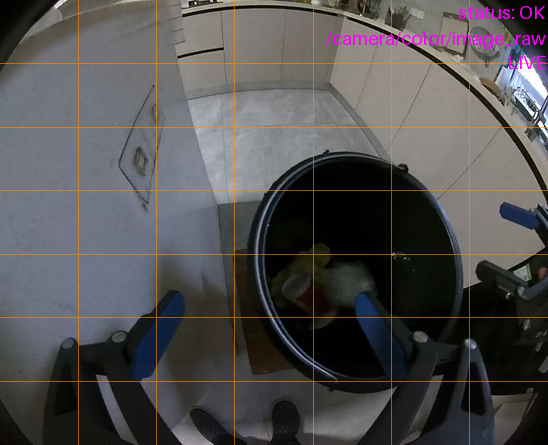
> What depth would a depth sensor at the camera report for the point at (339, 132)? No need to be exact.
1.20 meters
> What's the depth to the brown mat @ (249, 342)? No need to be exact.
0.34 meters
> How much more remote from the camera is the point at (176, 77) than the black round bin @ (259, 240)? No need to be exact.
0.18 meters
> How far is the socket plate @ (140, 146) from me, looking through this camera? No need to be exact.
0.21 meters
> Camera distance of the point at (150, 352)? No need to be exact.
0.07 meters
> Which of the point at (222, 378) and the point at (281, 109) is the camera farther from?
The point at (281, 109)
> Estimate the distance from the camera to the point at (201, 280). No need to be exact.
0.45 meters
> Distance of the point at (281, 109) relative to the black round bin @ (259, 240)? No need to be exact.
1.43 meters
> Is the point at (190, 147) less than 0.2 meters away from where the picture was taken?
No
